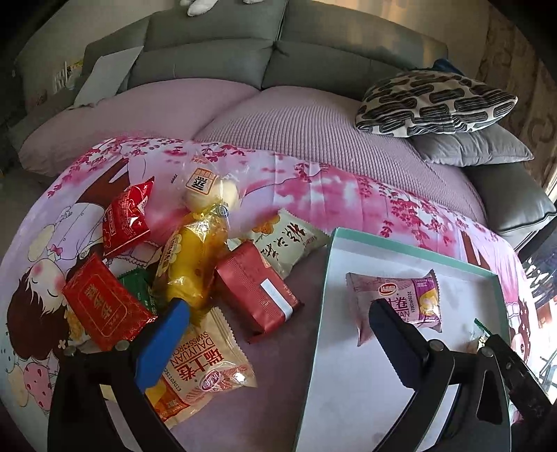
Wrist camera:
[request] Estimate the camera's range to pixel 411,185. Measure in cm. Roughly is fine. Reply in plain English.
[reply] In camera coordinates, pixel 411,185 has a depth of 33 centimetres.
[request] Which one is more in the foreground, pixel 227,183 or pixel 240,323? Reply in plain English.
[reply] The nearer to the camera, of pixel 227,183 and pixel 240,323, is pixel 240,323.
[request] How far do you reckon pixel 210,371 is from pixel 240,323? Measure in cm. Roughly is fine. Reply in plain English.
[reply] Going straight from pixel 210,371 to pixel 240,323 covers 5 centimetres.
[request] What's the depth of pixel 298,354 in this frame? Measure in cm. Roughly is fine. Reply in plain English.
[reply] Relative to the camera, pixel 298,354 sits at a depth of 16 centimetres.
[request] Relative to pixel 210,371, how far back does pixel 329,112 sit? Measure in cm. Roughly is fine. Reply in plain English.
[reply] The difference in camera distance, pixel 329,112 minus pixel 210,371, is 33 centimetres.
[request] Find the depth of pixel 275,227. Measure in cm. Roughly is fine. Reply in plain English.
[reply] Relative to the camera, pixel 275,227 sits at a depth of 21 centimetres.
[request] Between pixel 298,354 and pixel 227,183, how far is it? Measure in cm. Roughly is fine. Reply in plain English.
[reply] The straight-line distance between pixel 227,183 and pixel 298,354 is 18 centimetres.
